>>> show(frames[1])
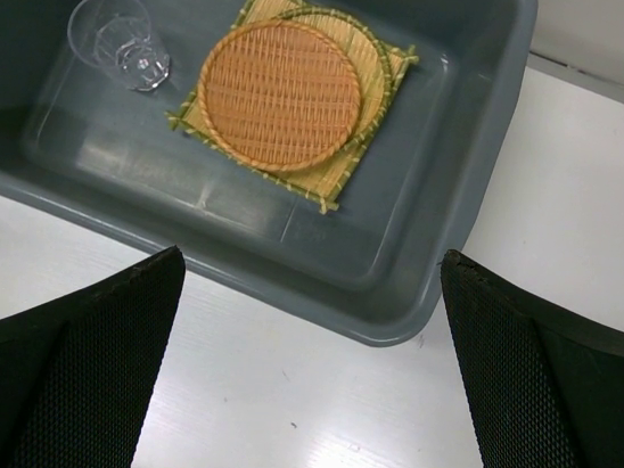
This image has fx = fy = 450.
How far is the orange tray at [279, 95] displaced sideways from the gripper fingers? 2.1 inches to the left.
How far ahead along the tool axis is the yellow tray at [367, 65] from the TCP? 14.7 inches.
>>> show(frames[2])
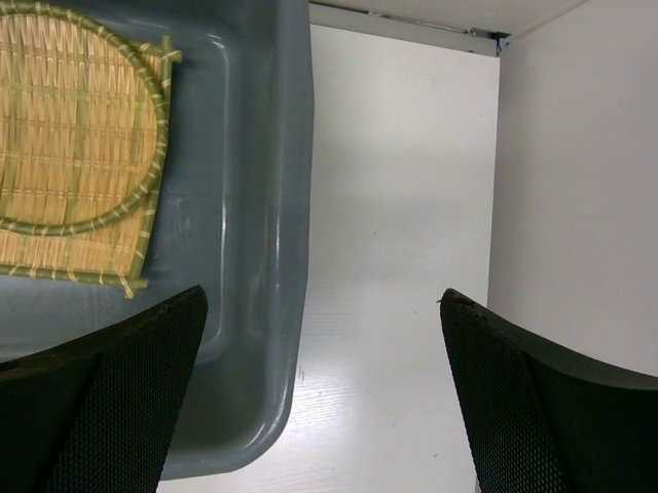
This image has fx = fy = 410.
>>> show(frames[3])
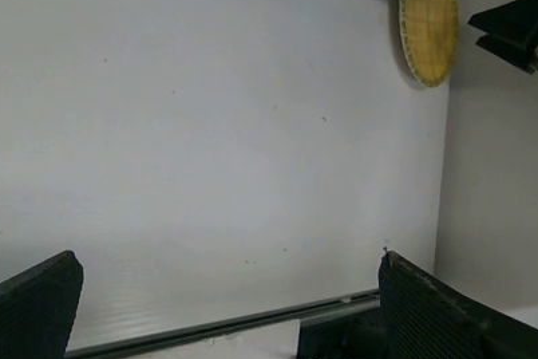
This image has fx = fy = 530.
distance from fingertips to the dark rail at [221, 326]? 12.7 inches.
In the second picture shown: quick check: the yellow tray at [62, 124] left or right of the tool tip Left.
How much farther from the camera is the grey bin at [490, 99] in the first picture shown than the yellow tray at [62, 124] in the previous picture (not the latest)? 3.2 inches.
